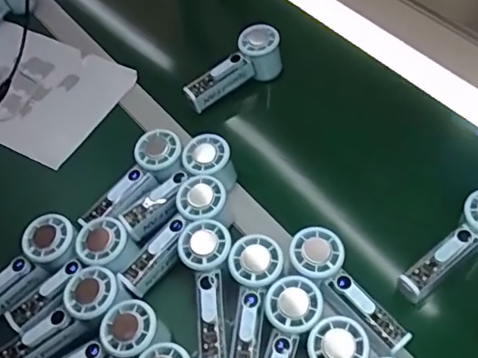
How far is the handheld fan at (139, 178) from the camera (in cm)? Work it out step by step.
Edge pixels: (76, 220), (181, 147)
Real size ≈ 15.4 cm
Size in the image = √((181 − 76)² + (220 − 147)²) = 128 px
Focal length ≈ 520 px
Distance from the camera = focal length × real size / size in the image = 520 × 15.4 / 128 = 62.6 cm
